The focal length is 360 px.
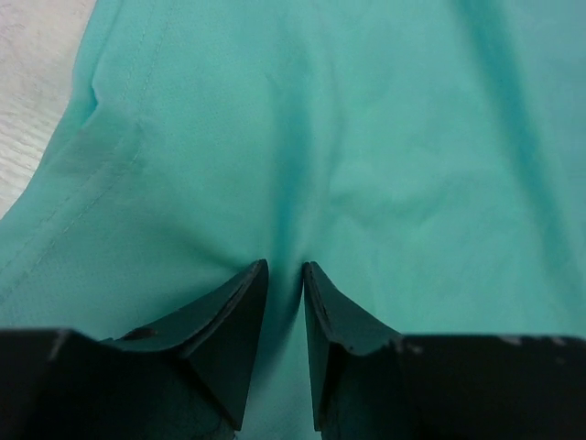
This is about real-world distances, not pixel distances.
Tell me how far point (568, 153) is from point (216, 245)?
20.3 centimetres

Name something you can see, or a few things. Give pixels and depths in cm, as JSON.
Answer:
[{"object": "cloth", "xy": [366, 137], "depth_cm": 16.8}]

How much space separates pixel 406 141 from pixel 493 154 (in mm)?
56

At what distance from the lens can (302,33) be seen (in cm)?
15.6

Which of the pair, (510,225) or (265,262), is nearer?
(265,262)

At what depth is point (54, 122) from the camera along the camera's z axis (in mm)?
116

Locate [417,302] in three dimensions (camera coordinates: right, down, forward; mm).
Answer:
(61, 37, 171)

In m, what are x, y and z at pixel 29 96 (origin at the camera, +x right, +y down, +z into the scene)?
(-0.083, -0.040, 0.113)

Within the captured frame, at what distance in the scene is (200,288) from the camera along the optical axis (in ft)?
0.448

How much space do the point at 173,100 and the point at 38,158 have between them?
5.0 centimetres

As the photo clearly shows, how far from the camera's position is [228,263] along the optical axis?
0.142m

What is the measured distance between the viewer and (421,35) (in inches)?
7.22

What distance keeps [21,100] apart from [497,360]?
0.140 m

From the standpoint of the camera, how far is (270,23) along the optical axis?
150mm

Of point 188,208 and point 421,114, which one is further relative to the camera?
point 421,114

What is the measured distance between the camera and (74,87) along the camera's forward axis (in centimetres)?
12.3

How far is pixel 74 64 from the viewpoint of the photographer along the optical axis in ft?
0.397
